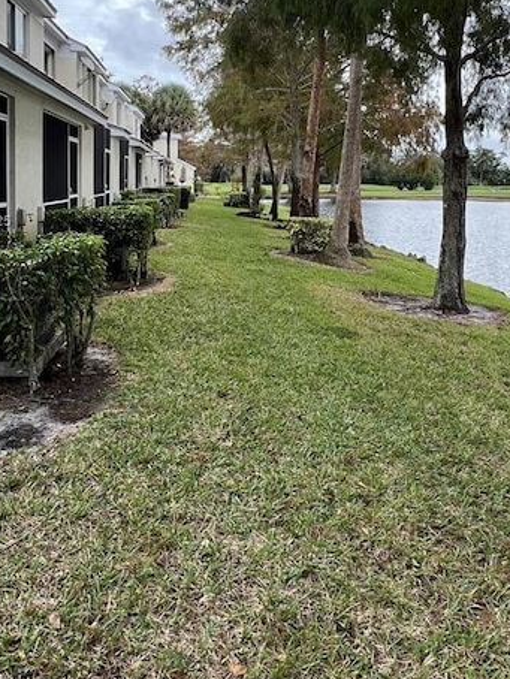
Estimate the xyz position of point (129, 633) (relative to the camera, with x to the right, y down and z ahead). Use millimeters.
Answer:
(-460, 1064, 2524)

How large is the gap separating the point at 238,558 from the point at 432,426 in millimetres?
2157

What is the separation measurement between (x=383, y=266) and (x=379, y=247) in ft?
18.2

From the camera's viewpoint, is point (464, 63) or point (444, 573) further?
point (464, 63)

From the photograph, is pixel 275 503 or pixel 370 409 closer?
pixel 275 503

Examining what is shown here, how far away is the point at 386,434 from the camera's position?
434cm

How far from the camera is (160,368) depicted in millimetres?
5365

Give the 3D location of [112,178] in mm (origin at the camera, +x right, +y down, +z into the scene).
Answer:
(-4486, -5164, 18339)

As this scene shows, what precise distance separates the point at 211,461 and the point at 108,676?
1.54m

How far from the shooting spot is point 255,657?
2444 millimetres

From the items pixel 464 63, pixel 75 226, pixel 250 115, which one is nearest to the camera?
pixel 464 63

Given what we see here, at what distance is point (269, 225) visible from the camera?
2309 cm

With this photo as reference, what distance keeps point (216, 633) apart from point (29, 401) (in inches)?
102

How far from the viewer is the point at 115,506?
3316 millimetres

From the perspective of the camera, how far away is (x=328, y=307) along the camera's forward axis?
8536 mm

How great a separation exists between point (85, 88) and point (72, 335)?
12.3 meters

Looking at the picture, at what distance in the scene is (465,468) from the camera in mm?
3897

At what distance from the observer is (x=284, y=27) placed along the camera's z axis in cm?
866

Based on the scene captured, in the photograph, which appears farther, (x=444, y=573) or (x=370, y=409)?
(x=370, y=409)

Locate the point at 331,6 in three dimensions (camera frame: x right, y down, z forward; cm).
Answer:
(99, -434, 696)

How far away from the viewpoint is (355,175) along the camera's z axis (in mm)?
13415

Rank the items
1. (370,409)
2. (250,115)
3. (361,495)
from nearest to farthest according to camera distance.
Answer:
(361,495), (370,409), (250,115)

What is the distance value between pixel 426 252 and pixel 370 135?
5.05 meters
